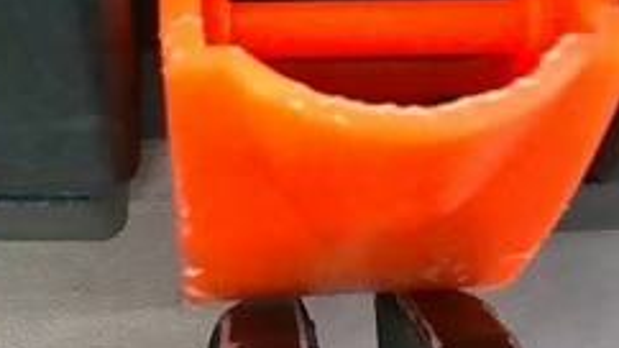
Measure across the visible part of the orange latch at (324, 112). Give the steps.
Physical span ≈ 2.8 cm
Endpoints: (163, 115), (616, 107)
Span in pixels = √((616 − 163)² + (115 − 107)²) = 453 px
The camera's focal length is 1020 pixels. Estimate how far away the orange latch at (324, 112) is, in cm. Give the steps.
Distance = focal length × physical span / span in pixels = 1020 × 2.8 / 453 = 6.3 cm
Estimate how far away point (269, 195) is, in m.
0.067
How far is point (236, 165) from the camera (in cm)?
6.4
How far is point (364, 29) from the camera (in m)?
0.066
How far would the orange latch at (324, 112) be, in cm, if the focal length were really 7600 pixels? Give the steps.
Distance = focal length × physical span / span in pixels = 7600 × 2.8 / 453 = 47.0 cm
